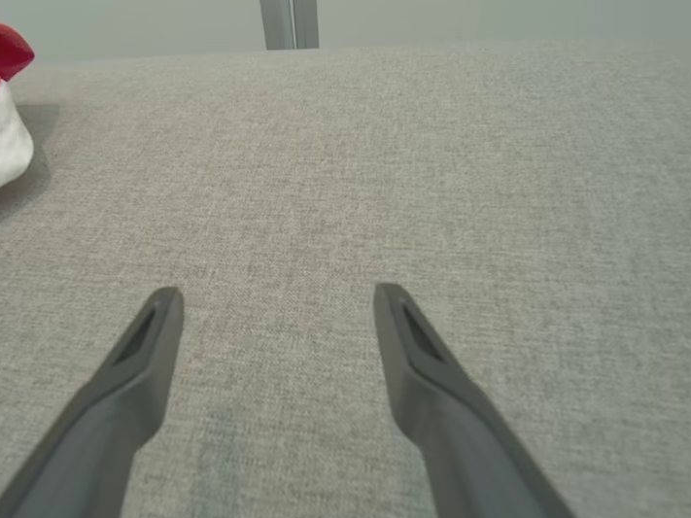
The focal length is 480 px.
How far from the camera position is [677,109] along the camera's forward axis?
238mm

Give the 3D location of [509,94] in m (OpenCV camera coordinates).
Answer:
(0.079, -0.081, 0.253)

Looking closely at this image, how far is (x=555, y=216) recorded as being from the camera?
0.182m

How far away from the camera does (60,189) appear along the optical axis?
19.9 centimetres

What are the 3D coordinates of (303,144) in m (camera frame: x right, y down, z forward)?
(-0.019, -0.052, 0.219)

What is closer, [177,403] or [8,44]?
[177,403]

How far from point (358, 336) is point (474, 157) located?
10.3 cm

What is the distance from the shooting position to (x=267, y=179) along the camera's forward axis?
199 millimetres

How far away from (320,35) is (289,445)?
0.629m

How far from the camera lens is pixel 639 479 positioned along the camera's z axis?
11.9cm

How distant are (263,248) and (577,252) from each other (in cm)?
10.3

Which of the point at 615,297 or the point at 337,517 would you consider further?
the point at 615,297

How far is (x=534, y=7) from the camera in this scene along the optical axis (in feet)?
1.990

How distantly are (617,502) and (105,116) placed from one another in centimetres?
27.4

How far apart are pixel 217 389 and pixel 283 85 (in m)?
0.197

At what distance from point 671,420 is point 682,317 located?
3.5 centimetres

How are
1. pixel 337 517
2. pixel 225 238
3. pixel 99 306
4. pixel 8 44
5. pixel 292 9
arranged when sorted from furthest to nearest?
1. pixel 292 9
2. pixel 8 44
3. pixel 225 238
4. pixel 99 306
5. pixel 337 517

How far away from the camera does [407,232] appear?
0.576 feet

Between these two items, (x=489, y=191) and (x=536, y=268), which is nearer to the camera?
(x=536, y=268)

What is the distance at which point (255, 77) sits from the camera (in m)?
0.285

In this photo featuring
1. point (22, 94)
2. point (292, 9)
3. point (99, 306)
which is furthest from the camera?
point (292, 9)

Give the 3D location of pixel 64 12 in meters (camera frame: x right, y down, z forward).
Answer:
(-0.393, -0.352, 0.617)

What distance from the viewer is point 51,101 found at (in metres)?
0.274
